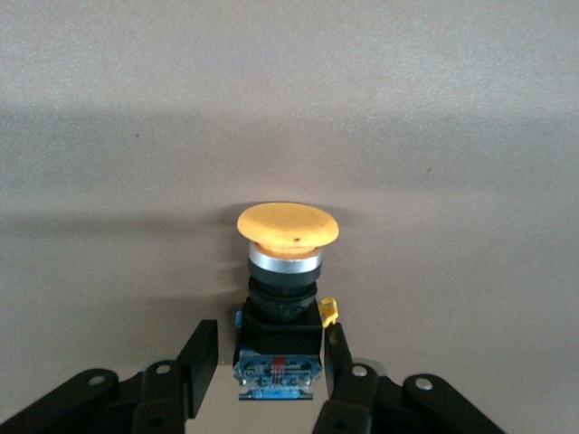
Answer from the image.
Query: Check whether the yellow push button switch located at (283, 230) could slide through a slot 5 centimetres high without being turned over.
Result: yep
